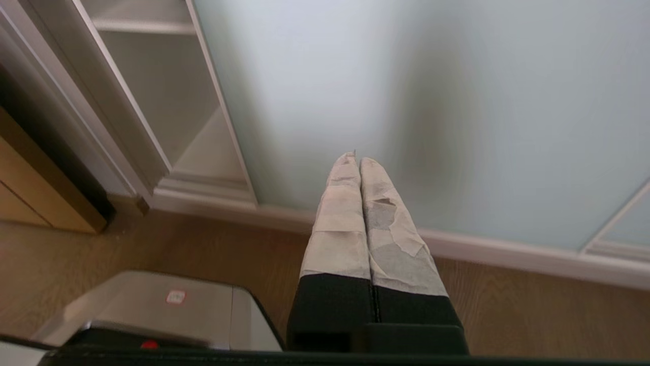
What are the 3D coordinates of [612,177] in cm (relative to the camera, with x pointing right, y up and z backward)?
(53.3, 1.5, -61.4)

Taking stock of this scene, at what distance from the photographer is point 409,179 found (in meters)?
0.732

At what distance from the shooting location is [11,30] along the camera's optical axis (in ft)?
2.056

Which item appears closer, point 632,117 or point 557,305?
point 632,117

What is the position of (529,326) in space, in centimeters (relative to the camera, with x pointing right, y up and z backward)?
(47.2, -33.1, -76.7)

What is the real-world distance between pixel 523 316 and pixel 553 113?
19.77 inches

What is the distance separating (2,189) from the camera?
0.901 m

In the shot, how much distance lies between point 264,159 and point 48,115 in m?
0.543

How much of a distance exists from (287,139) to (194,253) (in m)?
0.493

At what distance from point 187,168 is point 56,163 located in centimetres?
34.1

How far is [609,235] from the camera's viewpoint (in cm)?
72.5

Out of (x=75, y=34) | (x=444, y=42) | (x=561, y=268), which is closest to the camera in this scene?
(x=444, y=42)

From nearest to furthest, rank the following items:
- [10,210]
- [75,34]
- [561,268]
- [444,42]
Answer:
[444,42] → [75,34] → [561,268] → [10,210]

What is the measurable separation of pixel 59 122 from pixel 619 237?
4.411 feet

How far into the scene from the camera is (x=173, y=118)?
1027 millimetres

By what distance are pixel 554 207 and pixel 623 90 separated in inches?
11.03

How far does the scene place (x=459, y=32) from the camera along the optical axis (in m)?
0.487

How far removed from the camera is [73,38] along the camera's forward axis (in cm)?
70.0

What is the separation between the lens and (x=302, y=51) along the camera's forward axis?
56.8 centimetres

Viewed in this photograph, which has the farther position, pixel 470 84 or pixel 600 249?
pixel 600 249

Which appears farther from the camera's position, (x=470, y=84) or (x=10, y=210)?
(x=10, y=210)

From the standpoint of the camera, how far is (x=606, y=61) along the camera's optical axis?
0.472m

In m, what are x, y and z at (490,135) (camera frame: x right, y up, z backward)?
(0.299, 0.091, -0.606)
